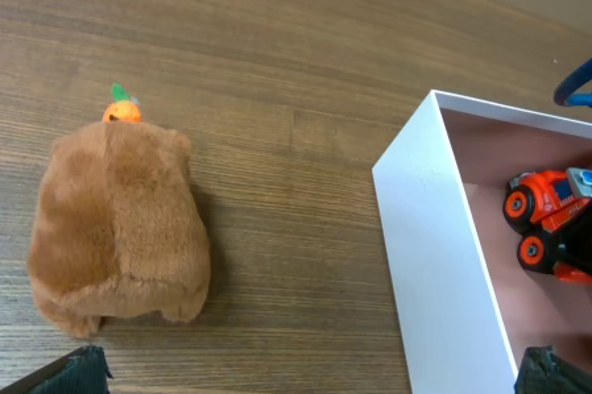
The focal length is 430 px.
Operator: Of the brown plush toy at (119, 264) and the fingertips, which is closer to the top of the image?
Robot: The brown plush toy at (119, 264).
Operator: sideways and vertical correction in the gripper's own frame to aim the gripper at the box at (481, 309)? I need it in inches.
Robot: 3.2in to the right, 2.3in down.
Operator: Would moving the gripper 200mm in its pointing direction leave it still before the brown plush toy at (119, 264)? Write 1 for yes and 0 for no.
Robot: 0
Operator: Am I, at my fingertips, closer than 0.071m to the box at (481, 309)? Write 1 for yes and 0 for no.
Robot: 0
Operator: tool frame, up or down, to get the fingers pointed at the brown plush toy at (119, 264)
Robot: Down.
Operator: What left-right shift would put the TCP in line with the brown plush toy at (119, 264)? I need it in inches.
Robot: 3.2in to the left.
